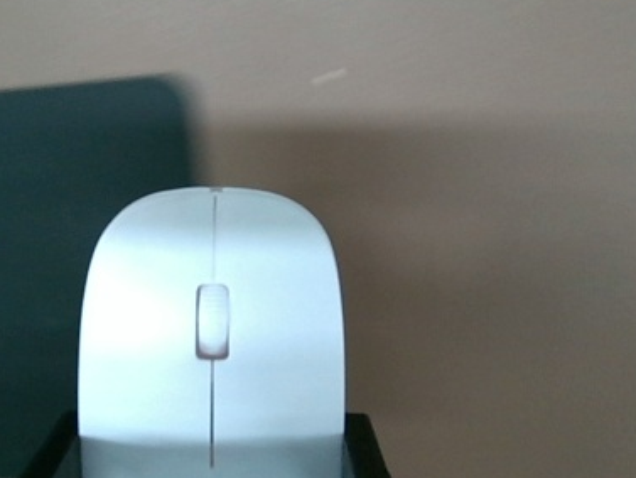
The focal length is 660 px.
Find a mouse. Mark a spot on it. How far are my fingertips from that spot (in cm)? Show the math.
Where the fingertips would meet: pixel (213, 445), depth ~ 16.4 cm
Mouse: pixel (210, 358), depth ~ 14.0 cm
Ahead = object depth - fingertip depth = 14.0 - 16.4 = -2.4 cm
Right of the fingertips ~ 0.1 cm
Down from the fingertips ~ -2.8 cm
Total distance = sqrt(ahead**2 + right**2 + down**2) = sqrt((-2.4)**2 + 0.1**2 + (-2.8)**2) = 3.7 cm
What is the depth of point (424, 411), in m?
0.254
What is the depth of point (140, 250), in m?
0.143
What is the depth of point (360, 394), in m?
0.254
